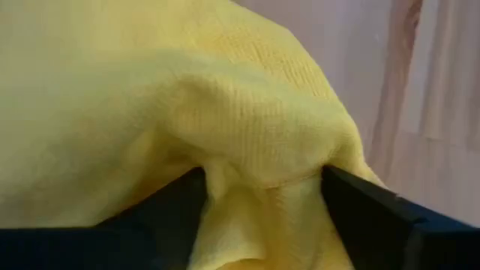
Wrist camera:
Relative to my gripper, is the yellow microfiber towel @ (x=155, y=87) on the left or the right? Left.
